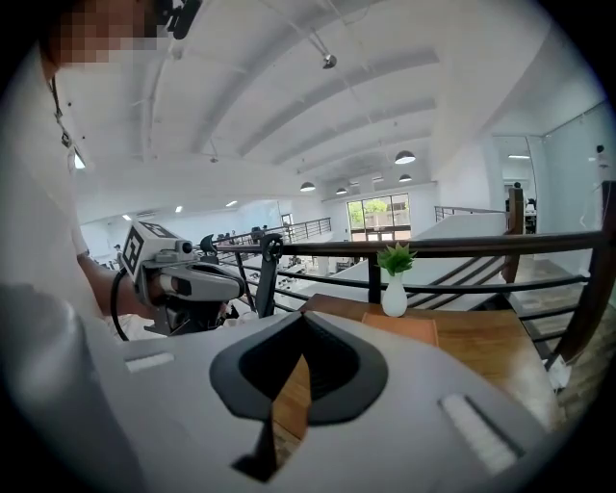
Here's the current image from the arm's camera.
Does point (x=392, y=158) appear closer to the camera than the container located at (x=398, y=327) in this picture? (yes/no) No
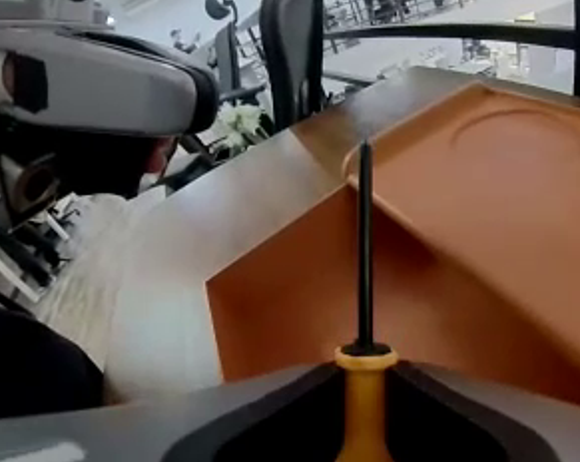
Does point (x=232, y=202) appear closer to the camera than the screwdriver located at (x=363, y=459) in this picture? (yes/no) No
